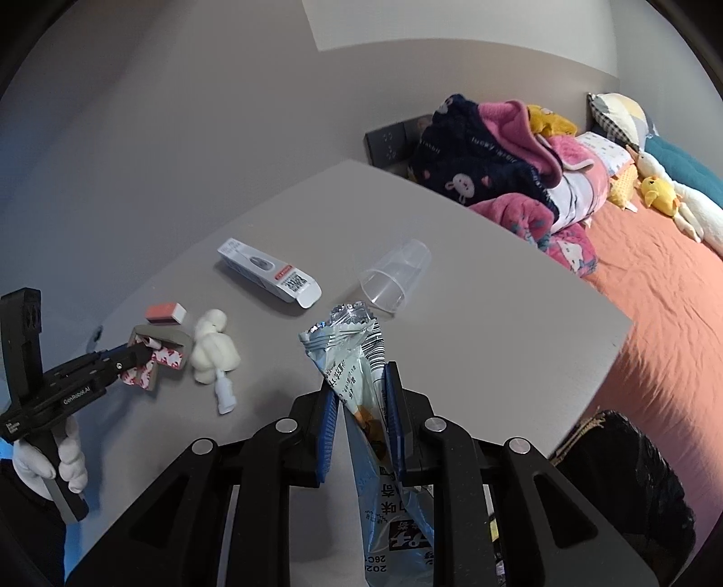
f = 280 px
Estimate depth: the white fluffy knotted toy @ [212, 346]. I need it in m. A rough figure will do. ~0.22m
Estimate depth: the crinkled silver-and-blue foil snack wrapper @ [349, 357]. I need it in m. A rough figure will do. ~0.11m
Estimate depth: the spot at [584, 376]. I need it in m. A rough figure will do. ~0.15m
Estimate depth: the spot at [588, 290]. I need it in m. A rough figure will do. ~0.19m
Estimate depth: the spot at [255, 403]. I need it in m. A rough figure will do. ~0.20m
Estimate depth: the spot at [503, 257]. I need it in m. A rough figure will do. ~0.24m
